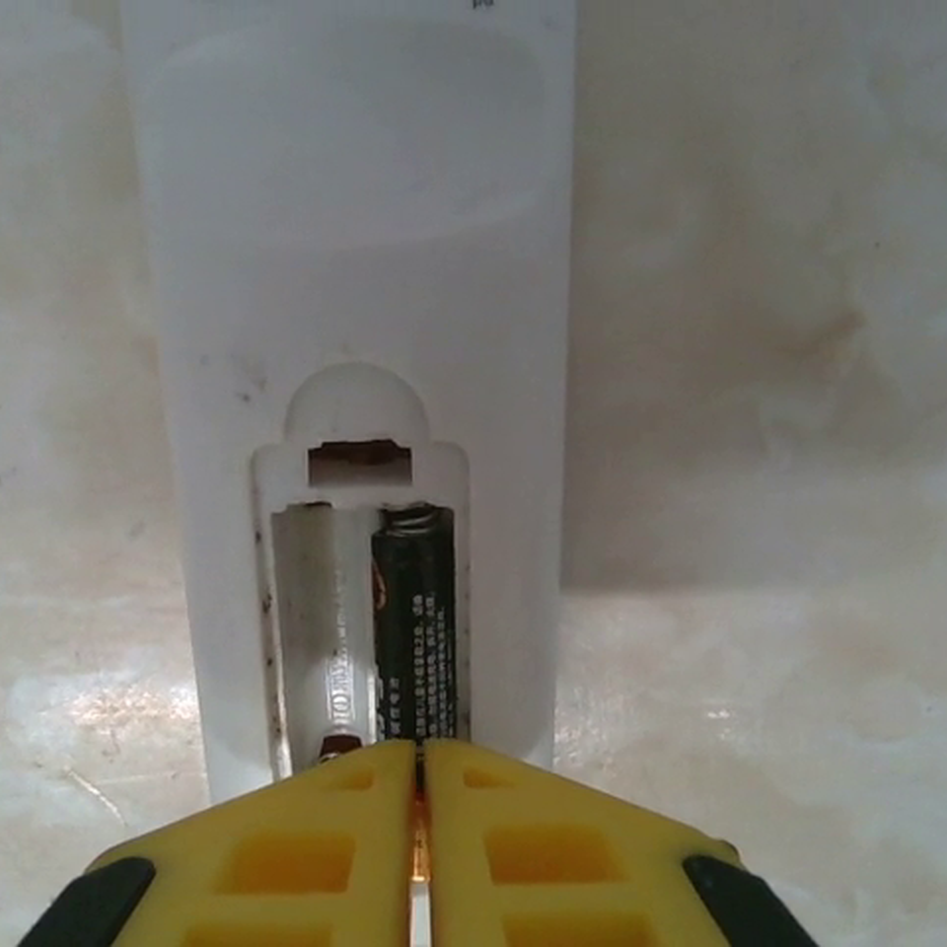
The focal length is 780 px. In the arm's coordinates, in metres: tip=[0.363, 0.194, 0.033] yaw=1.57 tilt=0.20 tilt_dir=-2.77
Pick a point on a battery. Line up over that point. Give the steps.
Battery: at (413, 543)
Going straight down, the gripper lands at: (424, 745)
Error right in the image ≈ -0.002 m
Error up in the image ≈ 0.027 m
Image right, in the arm's axes = (cos(yaw), sin(yaw)) = (cos(1.57), sin(1.57)) = (0.001, 1.000)
Image up, in the arm's axes = (-sin(yaw), cos(yaw)) = (-1.000, 0.001)
Move = error right · image right + error up · image up = -0.002 · (0.001, 1.000) + 0.027 · (-1.000, 0.001) = (-0.027, -0.002) m
Goal = tip + move = (0.363, 0.194) + (-0.027, -0.002) = (0.336, 0.192) m
Distance to move = √((-0.027)² + (-0.002)²) = 0.027 m
Lined up before the move (within 0.02 m)? 0.027 ≥ 0.02, so no
